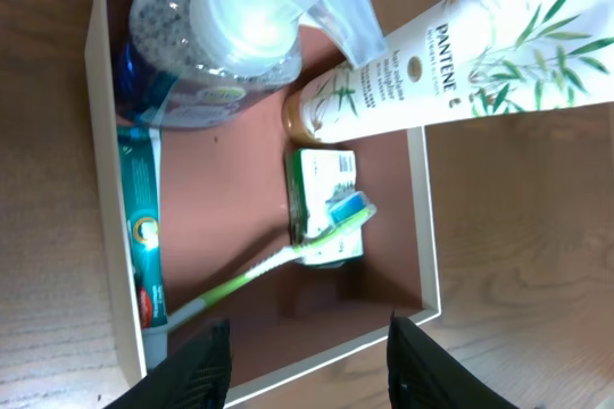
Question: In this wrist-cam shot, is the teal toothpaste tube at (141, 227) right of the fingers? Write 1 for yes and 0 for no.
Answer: 0

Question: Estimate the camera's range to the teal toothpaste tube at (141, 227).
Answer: 0.208 m

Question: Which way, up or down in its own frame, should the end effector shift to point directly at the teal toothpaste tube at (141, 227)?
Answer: down

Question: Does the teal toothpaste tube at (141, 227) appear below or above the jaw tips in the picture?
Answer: above

